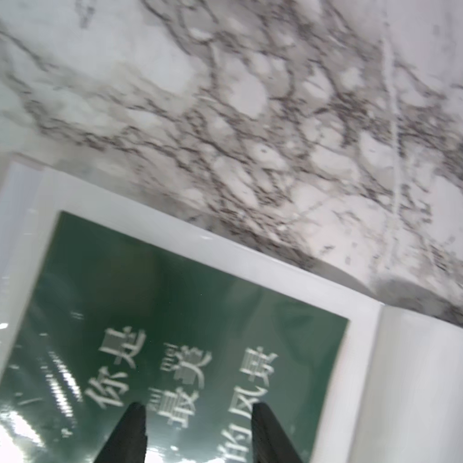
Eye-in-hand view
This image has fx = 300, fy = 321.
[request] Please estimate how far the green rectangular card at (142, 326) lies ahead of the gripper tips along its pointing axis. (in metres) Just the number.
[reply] 0.036
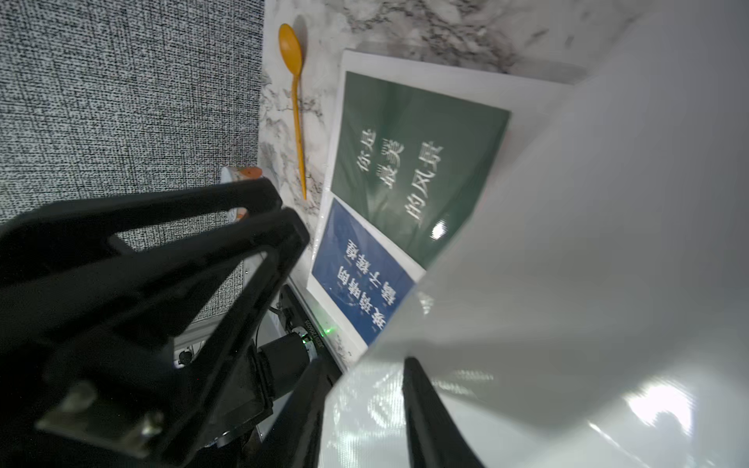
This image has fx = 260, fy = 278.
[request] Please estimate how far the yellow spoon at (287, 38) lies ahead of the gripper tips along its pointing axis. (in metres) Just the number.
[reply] 0.277
